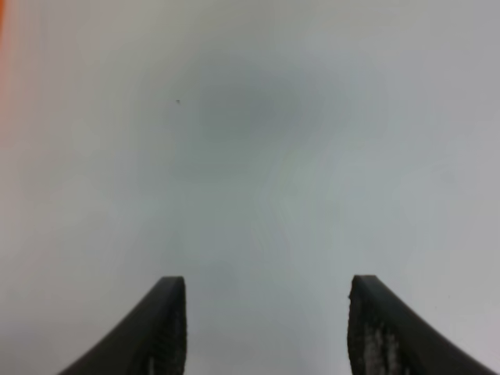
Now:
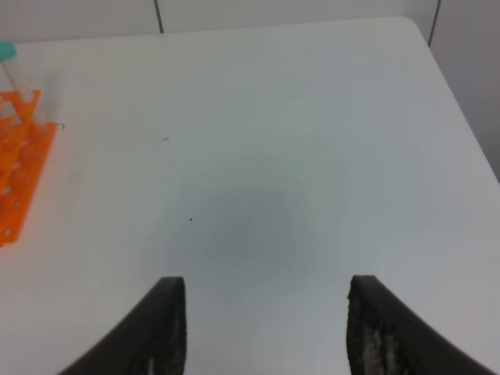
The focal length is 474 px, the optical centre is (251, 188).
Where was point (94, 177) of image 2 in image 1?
[62, 42]
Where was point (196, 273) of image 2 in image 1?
[190, 161]
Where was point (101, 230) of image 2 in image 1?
[79, 110]
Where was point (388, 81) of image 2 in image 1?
out of view
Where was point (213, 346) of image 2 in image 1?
[212, 242]
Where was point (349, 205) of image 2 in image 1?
[363, 77]
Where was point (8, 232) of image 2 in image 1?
out of view
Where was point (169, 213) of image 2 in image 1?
[154, 89]
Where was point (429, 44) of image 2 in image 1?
out of view
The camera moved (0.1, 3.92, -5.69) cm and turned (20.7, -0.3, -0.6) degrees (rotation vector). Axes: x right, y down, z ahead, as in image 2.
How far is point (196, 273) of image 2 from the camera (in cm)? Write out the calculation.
Match in image 1: (190, 161)
Lens distortion: small
Corrected for the turn = (190, 161) rotated by (-20.7, 0.3, 0.6) degrees = (189, 336)
Shift in y = 336 - 273 = 63 px
Pixels from centre = 336 - 188 = 148 px
Depth = (focal length * move down - pixels from centre * move ahead) / shift = (474 * 3.92 - 148 * (-5.69)) / 63 = (1858.08 - (-842.12)) / 63 = 2700.2 / 63 = 42.9 cm
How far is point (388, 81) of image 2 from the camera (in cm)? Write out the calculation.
Match in image 1: out of view, so can't triangulate
Depth by eye ~ 60.3 cm
